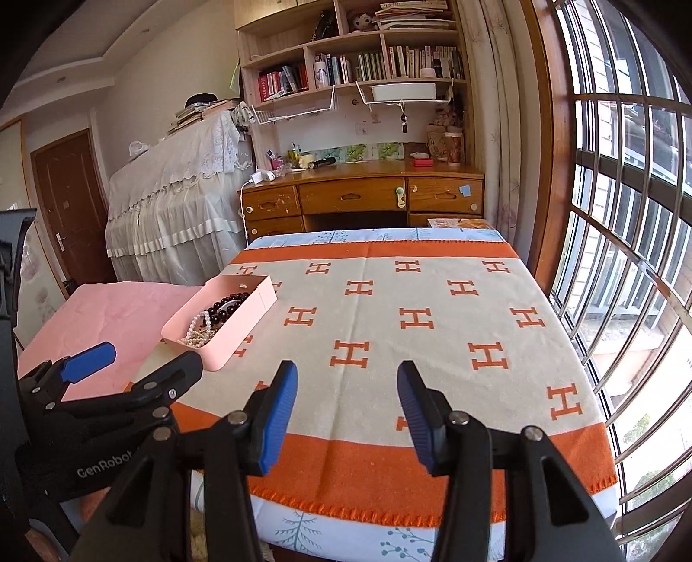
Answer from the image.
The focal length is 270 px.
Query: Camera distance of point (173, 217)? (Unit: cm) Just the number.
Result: 126.5
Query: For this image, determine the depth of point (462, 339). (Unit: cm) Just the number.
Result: 31.8
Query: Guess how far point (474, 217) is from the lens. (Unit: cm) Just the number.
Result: 102.2
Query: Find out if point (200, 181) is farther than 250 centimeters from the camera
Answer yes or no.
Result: no
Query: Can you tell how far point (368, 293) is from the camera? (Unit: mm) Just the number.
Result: 431
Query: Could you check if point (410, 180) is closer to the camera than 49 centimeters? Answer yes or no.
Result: no
